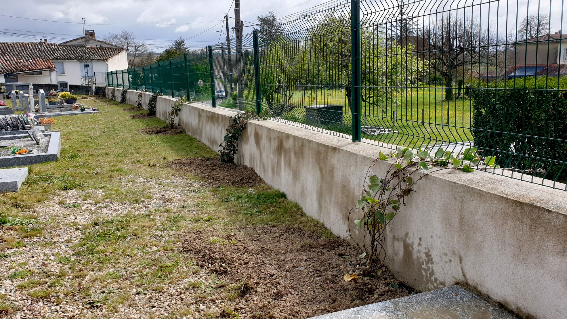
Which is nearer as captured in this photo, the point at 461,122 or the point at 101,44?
the point at 461,122

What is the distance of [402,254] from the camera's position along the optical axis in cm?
331

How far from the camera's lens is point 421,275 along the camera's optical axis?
3.09m

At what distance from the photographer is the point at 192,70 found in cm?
1150

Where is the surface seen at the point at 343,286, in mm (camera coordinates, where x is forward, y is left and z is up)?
(3367, -471, -992)

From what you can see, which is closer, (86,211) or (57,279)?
(57,279)

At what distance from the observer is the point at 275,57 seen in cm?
611

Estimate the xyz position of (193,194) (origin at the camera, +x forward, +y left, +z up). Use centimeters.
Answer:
(623, 130, -50)

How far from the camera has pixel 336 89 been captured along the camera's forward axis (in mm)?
4593

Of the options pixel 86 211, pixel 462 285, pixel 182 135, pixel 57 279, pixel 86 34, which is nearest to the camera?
pixel 462 285

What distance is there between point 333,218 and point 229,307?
5.27 feet

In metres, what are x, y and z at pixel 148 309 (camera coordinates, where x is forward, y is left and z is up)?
(3.17, 0.99, -1.10)

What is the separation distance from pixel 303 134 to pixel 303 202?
32.7 inches

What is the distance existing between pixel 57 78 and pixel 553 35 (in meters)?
53.8

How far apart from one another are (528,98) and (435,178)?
0.98 m

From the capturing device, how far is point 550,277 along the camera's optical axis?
2147mm

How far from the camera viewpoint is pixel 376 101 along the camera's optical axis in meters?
3.90

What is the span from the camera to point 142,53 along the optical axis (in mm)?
76891

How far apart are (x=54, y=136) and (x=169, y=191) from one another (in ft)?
19.5

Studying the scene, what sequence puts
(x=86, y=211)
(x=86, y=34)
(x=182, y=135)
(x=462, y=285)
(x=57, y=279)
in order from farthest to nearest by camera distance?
(x=86, y=34) > (x=182, y=135) > (x=86, y=211) > (x=57, y=279) > (x=462, y=285)

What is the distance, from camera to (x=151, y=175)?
7401 millimetres

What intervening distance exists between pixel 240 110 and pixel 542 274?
6.46 metres

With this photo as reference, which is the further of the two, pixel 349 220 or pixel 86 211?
pixel 86 211
